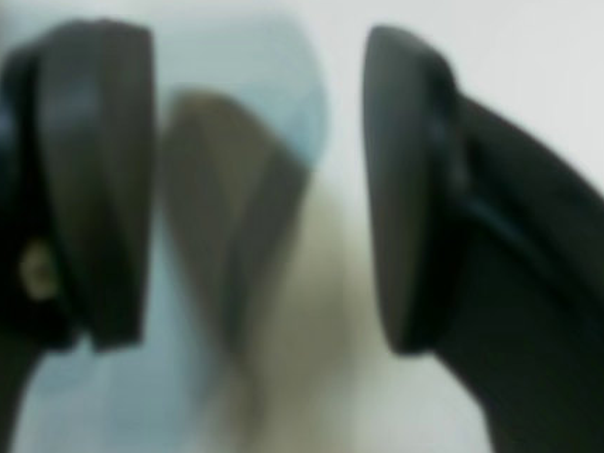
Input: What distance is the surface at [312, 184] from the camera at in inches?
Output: 5.3
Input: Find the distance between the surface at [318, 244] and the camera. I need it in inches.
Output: 5.4
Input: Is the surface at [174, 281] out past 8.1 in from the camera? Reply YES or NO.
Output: NO
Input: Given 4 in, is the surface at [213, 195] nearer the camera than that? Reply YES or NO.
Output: NO
